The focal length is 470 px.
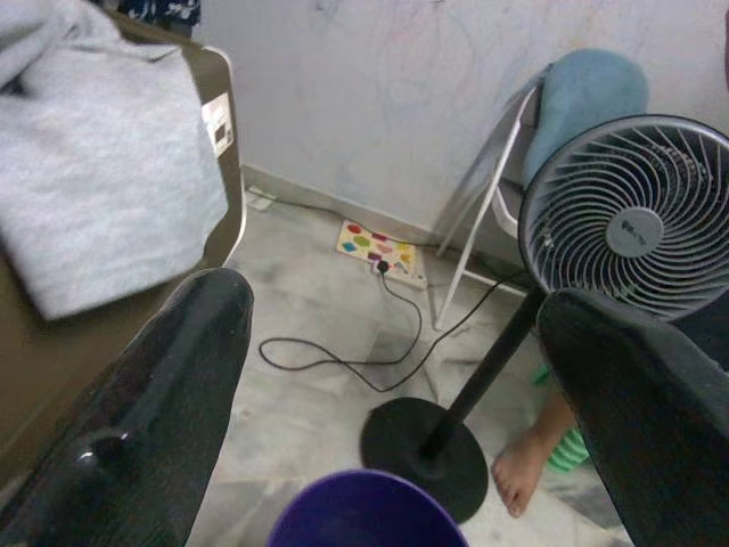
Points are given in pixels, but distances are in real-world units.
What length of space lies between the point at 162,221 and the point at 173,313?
207 mm

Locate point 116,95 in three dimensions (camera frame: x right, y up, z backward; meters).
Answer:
(-0.140, 0.100, -0.261)

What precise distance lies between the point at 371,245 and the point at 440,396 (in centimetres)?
58.3

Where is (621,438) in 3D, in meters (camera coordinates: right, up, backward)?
(0.042, -0.027, -0.075)

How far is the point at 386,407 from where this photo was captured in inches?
42.08

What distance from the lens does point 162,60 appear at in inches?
12.51

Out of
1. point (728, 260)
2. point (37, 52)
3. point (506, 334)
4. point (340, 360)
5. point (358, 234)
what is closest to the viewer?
point (37, 52)

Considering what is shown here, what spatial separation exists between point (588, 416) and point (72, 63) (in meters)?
0.302

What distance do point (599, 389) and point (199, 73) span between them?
392 millimetres

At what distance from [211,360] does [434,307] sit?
1.378m

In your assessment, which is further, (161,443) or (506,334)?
(506,334)

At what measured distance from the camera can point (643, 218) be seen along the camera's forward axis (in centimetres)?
53.8

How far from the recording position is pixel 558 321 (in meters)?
0.096

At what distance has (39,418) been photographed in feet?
0.774

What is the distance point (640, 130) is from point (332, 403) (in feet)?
2.636

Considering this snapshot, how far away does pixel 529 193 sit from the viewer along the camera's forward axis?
579 mm

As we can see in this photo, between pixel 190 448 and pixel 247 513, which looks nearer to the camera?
pixel 190 448

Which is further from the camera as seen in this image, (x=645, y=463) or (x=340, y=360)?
(x=340, y=360)

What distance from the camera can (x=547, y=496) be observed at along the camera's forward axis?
1.059 m

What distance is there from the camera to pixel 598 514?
106.8 cm

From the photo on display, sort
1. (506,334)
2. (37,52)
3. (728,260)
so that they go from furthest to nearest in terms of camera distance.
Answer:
(506,334) → (728,260) → (37,52)

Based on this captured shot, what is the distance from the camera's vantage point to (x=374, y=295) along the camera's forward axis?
4.524 feet

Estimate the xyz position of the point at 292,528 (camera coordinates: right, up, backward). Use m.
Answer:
(-0.091, -0.324, -0.585)
